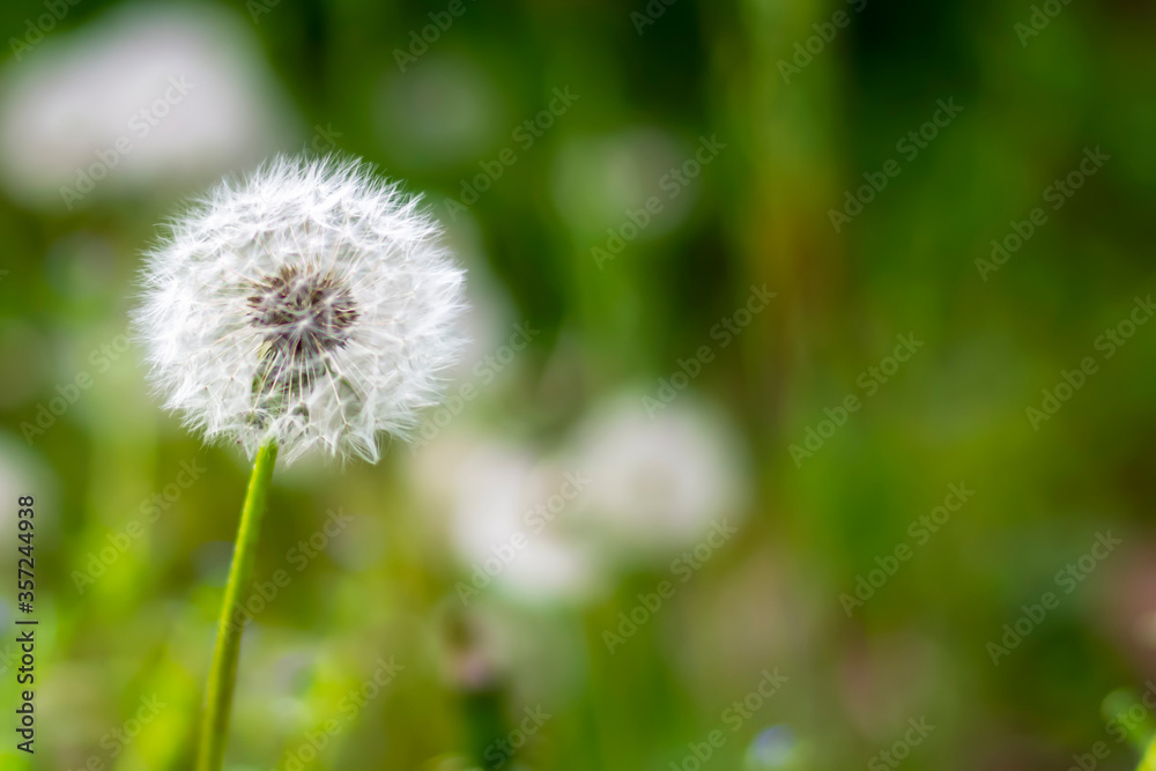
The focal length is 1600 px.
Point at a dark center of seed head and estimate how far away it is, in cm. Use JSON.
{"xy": [303, 311], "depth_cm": 21.7}
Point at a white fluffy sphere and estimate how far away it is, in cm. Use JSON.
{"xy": [302, 310], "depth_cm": 21.7}
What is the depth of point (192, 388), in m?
0.219
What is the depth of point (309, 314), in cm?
21.6
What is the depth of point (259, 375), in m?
0.213
